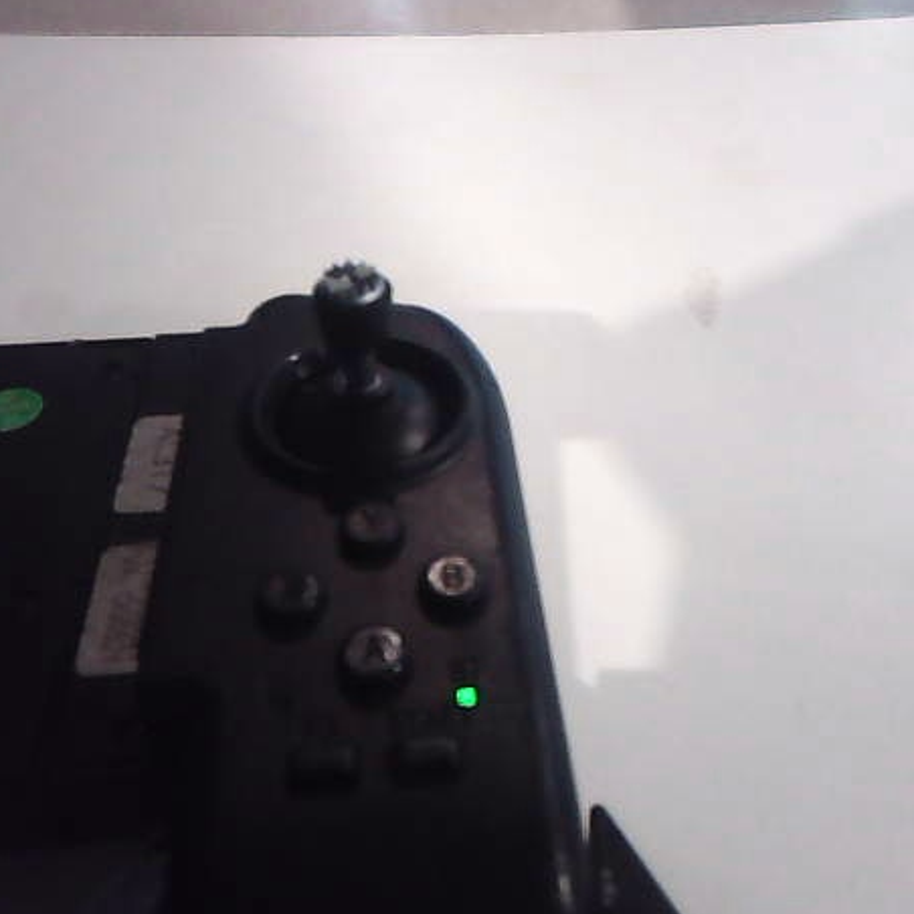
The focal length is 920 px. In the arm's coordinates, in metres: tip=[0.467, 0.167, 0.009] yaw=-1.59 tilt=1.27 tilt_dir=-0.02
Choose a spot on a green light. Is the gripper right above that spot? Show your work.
Green light: pixel (464, 696)
Spot straight below the gripper: (388, 816)
Gap right in the picture ≈ 0.007 m
Gap up in the picture ≈ 0.007 m
Picture right, in the arm's axes = (cos(yaw), sin(yaw)) = (cos(-1.59), sin(-1.59)) = (-0.019, -1.000)
Picture up, in the arm's axes = (-sin(yaw), cos(yaw)) = (1.000, -0.019)
Move = gap right × picture right + gap up × picture up = 0.007 × (-0.019, -1.000) + 0.007 × (1.000, -0.019) = (0.007, -0.007) m
Goal = tip + move = (0.467, 0.167) + (0.007, -0.007) = (0.474, 0.160) m
Length of the move = √(0.007² + (-0.007)²) = 0.010 m
Lined up (within 0.02 m)? 0.010 < 0.02, so yes
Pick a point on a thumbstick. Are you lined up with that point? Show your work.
Thumbstick: pixel (352, 310)
Spot straight below the gripper: (388, 816)
Gap right in the picture ≈ -0.007 m
Gap up in the picture ≈ 0.049 m
Picture right, in the arm's axes = (cos(yaw), sin(yaw)) = (cos(-1.59), sin(-1.59)) = (-0.019, -1.000)
Picture up, in the arm's axes = (-sin(yaw), cos(yaw)) = (1.000, -0.019)
Move = gap right × picture right + gap up × picture up = -0.007 × (-0.019, -1.000) + 0.049 × (1.000, -0.019) = (0.049, 0.006) m
Goal = tip + move = (0.467, 0.167) + (0.049, 0.006) = (0.516, 0.173) m
Length of the move = √(0.049² + 0.006²) = 0.049 m
Lined up (within 0.02 m)? 0.049 ≥ 0.02, so no
